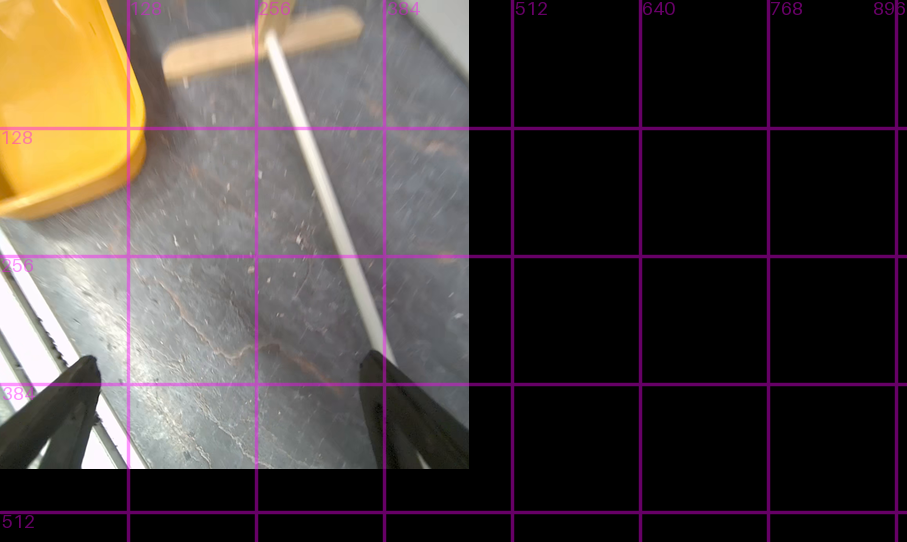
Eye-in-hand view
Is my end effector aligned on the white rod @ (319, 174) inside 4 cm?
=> no
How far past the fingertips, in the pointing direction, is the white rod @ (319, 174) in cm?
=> 18.5 cm
